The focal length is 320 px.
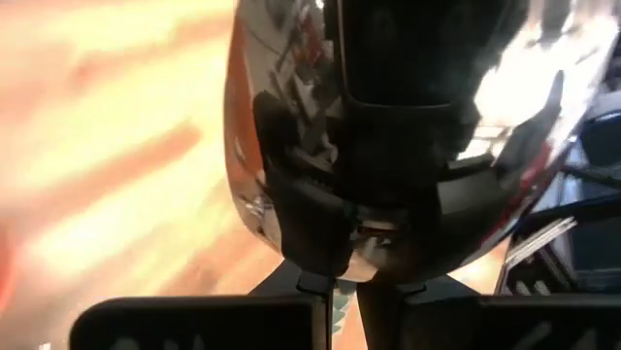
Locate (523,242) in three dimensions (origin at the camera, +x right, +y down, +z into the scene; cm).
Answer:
(43.4, 13.3, 64.4)

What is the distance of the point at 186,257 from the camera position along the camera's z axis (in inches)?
12.18

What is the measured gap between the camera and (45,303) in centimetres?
24.2

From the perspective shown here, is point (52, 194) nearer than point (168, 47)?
Yes

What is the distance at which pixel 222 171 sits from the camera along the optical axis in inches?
14.17

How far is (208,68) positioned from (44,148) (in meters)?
0.194

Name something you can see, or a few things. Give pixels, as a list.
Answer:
- bowl (262,194)

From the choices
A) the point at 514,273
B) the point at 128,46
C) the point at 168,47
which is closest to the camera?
the point at 128,46

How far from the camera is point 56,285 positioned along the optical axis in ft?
0.816

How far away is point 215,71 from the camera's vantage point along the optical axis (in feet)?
1.307

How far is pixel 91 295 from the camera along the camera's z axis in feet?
0.850

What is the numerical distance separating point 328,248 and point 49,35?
0.384m

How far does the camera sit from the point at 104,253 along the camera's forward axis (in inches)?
10.74

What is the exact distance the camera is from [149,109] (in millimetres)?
336

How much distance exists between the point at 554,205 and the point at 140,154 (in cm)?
75.2

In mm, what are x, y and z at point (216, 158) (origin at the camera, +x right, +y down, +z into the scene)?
(-111, -22, 361)

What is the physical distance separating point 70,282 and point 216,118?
0.711ft

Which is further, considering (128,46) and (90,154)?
(128,46)
